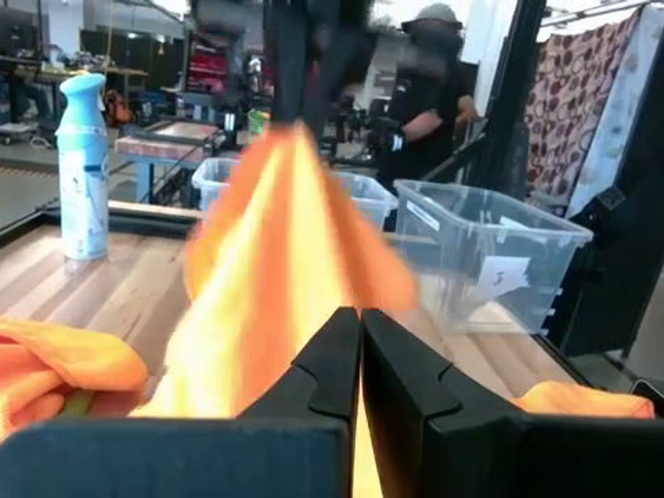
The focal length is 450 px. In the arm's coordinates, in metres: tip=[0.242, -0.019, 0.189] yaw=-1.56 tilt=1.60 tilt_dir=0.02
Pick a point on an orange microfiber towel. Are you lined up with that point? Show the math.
Orange microfiber towel: pixel (554, 399)
Going straight down, the gripper lands: below the picture
Error right in the picture ~ 0.230 m
Error up in the picture ~ 0.256 m
Picture right, in the arm's axes = (cos(yaw), sin(yaw)) = (cos(-1.56), sin(-1.56)) = (0.011, -1.000)
Picture up, in the arm's axes = (-sin(yaw), cos(yaw)) = (1.000, 0.011)
Move = error right * picture right + error up * picture up = 0.230 * (0.011, -1.000) + 0.256 * (1.000, 0.011) = (0.259, -0.227) m
Goal = tip + move = (0.242, -0.019) + (0.259, -0.227) = (0.501, -0.246) m
Distance to move = sqrt(0.259**2 + (-0.227)**2) = 0.344 m
Lined up (within 0.02 m)? 0.344 >= 0.02, so no
